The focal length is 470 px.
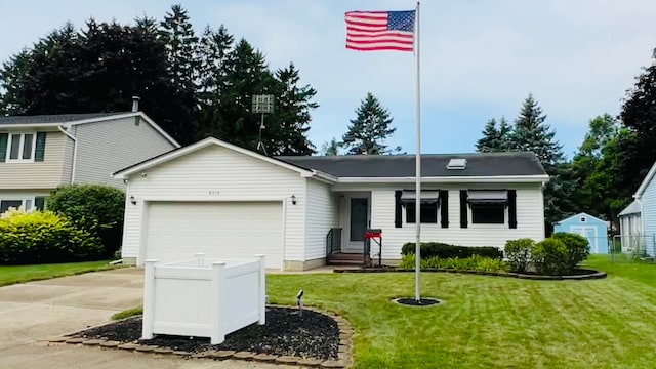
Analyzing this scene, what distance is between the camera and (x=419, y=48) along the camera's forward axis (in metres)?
8.70

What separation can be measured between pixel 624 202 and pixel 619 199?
0.88m

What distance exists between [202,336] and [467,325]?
3523mm

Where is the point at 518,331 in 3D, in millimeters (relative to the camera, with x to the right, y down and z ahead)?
(2481, 1919, 6070)

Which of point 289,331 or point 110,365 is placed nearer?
point 110,365

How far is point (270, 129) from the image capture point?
36.2 meters

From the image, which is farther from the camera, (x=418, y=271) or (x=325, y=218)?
(x=325, y=218)

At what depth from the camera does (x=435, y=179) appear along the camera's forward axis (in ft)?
49.0

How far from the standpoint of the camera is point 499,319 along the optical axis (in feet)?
22.4

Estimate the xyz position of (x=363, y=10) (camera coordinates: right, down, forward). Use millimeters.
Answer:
(690, -3390, 9078)

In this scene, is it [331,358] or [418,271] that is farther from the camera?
[418,271]

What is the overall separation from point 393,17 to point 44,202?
1632 cm

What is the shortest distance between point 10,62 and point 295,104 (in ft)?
91.8

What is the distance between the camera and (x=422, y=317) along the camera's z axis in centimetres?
690

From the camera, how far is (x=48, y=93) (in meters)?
31.6

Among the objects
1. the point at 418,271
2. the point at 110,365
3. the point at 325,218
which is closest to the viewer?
the point at 110,365

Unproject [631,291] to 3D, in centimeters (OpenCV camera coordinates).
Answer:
(630, 222, 964)

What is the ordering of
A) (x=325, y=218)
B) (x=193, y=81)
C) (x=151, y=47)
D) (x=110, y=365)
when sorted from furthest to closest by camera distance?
(x=193, y=81), (x=151, y=47), (x=325, y=218), (x=110, y=365)

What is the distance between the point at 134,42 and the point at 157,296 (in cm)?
3209

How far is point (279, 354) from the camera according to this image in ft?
16.6

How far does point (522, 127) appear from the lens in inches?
1538

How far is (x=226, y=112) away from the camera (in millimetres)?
36500

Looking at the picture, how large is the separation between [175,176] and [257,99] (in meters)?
9.90
